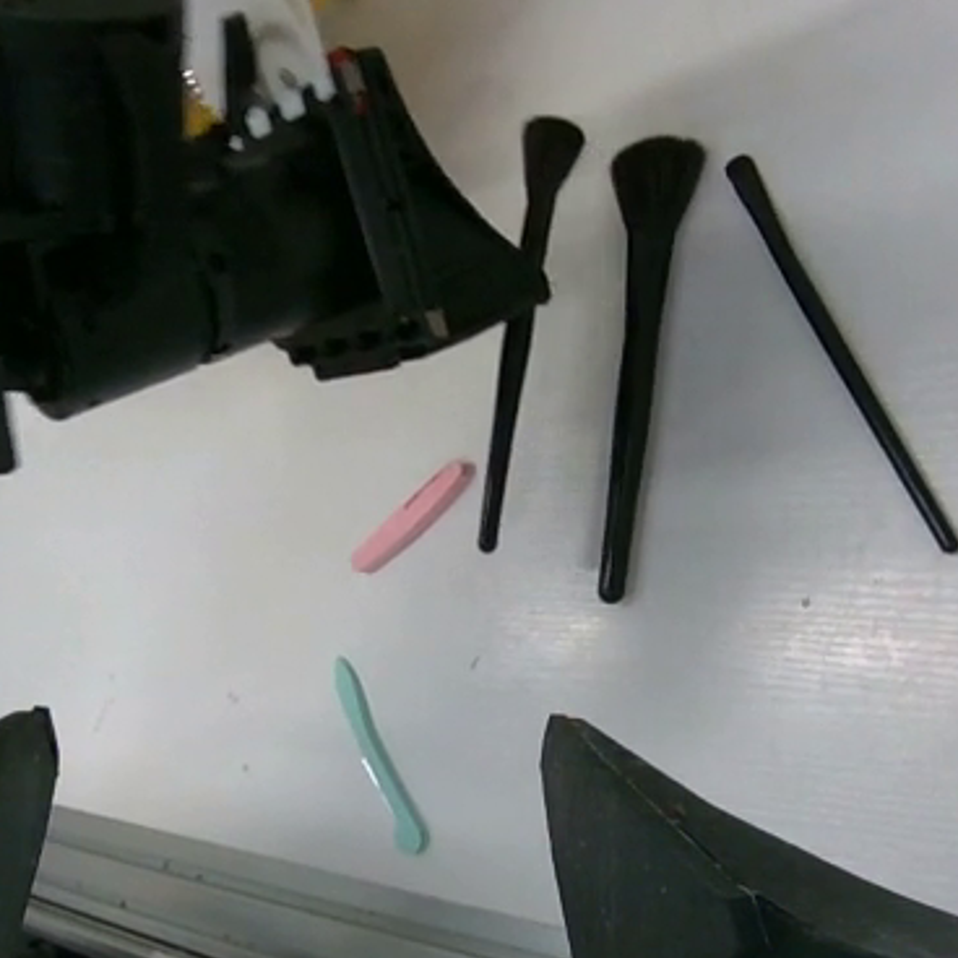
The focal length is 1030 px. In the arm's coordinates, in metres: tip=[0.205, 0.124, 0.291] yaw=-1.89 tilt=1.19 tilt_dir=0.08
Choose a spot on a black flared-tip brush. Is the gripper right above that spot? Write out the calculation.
Black flared-tip brush: at (659, 170)
Going straight down, the gripper lands at: (889, 753)
Gap right in the image ~ -0.064 m
Gap up in the image ~ 0.236 m
Image right, in the arm's axes = (cos(yaw), sin(yaw)) = (cos(-1.89), sin(-1.89)) = (-0.314, -0.949)
Image up, in the arm's axes = (-sin(yaw), cos(yaw)) = (0.949, -0.314)
Move = gap right * image right + gap up * image up = -0.064 * (-0.314, -0.949) + 0.236 * (0.949, -0.314) = (0.244, -0.013) m
Target = tip + move = (0.205, 0.124) + (0.244, -0.013) = (0.449, 0.111) m
Distance to move = sqrt(0.244**2 + (-0.013)**2) = 0.244 m
Lined up (within 0.02 m)? 0.244 >= 0.02, so no
